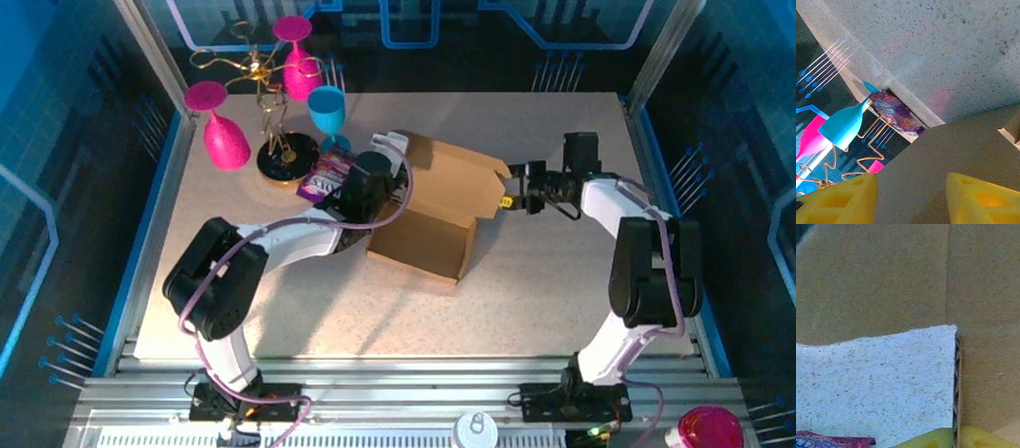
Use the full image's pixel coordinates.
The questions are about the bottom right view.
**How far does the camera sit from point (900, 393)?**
approx. 0.299 m

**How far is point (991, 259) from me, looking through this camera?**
approx. 0.063 m

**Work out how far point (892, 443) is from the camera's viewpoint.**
approx. 0.267 m

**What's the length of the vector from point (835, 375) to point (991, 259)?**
approx. 0.287 m

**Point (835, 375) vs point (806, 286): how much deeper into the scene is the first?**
approx. 0.257 m

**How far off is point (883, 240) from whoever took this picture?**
approx. 0.066 m

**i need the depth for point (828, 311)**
approx. 0.076 m

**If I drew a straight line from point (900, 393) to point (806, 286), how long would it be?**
approx. 0.236 m

